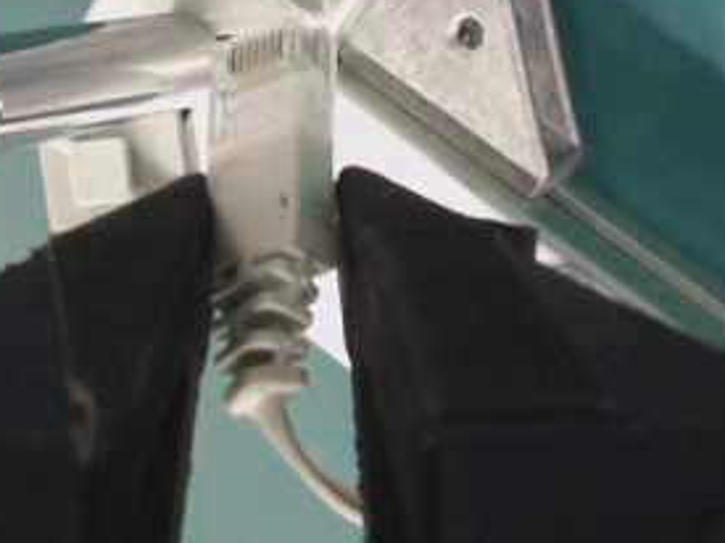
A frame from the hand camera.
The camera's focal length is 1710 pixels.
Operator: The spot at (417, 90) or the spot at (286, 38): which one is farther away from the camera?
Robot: spot at (417, 90)
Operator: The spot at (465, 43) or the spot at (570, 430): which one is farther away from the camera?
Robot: spot at (465, 43)
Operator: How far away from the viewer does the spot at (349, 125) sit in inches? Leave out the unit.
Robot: 8.1
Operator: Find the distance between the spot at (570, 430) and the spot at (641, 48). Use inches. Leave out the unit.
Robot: 5.5
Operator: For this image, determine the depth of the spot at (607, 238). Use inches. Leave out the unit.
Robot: 8.3
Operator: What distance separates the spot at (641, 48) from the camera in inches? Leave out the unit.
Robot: 8.6
